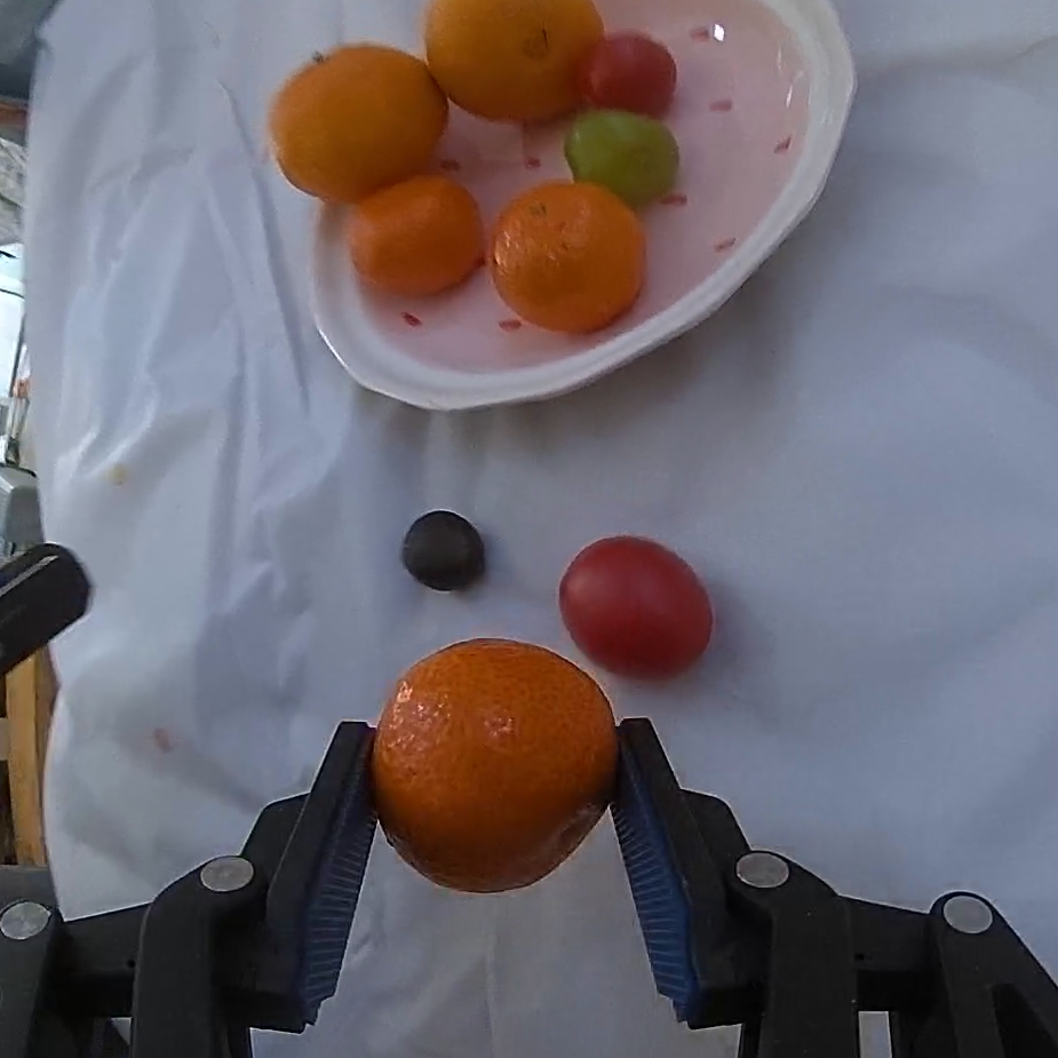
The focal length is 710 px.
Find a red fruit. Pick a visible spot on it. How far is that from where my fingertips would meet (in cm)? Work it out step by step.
Where the fingertips would meet: pixel (500, 755), depth ~ 12.9 cm
Red fruit: pixel (634, 603), depth ~ 15.1 cm
Ahead = object depth - fingertip depth = 15.1 - 12.9 = 2.2 cm
Right of the fingertips ~ 2.9 cm
Down from the fingertips ~ -2.7 cm
Straight-line distance = sqrt(ahead**2 + right**2 + down**2) = sqrt(2.2**2 + 2.9**2 + (-2.7)**2) = 4.5 cm
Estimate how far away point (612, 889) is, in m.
0.154
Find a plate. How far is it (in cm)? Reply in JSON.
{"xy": [761, 50], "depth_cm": 16.2}
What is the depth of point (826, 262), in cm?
14.8
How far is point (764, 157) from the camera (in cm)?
16.3
